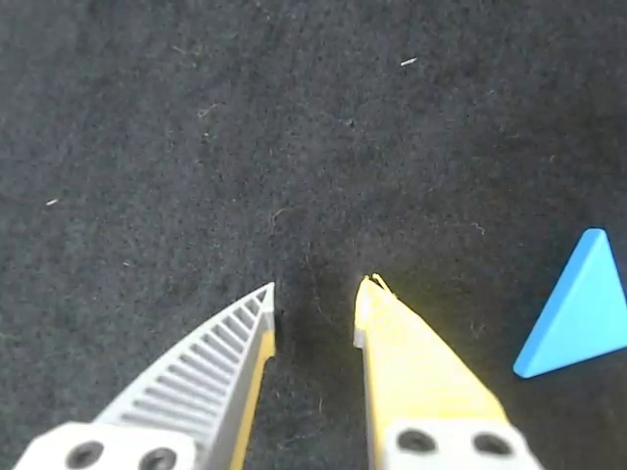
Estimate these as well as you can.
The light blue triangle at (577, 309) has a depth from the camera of 126 millimetres.
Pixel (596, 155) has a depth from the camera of 133 millimetres.
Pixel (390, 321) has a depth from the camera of 111 millimetres.
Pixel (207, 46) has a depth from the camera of 134 millimetres.
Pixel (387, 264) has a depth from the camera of 135 millimetres.
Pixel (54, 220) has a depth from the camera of 137 millimetres.
